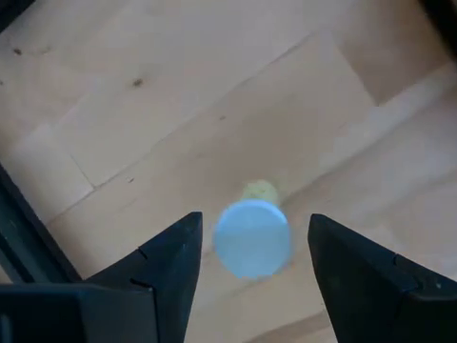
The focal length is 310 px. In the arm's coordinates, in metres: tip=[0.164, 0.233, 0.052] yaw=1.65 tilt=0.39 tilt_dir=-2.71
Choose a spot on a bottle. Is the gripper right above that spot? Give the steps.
Bottle: at (251, 237)
Spot straight below the gripper: (257, 227)
Gap right in the image ~ -0.001 m
Gap up in the image ~ -0.003 m
Image right, in the arm's axes = (cos(yaw), sin(yaw)) = (cos(1.65), sin(1.65)) = (-0.079, 0.997)
Image up, in the arm's axes = (-sin(yaw), cos(yaw)) = (-0.997, -0.079)
Move = gap right * image right + gap up * image up = -0.001 * (-0.079, 0.997) + (-0.003) * (-0.997, -0.079) = (0.003, -0.001) m
Goal = tip + move = (0.164, 0.233) + (0.003, -0.001) = (0.167, 0.232) m
Length of the move = sqrt(0.003**2 + (-0.001)**2) = 0.003 m
Lined up (within 0.02 m)? 0.003 < 0.02, so yes
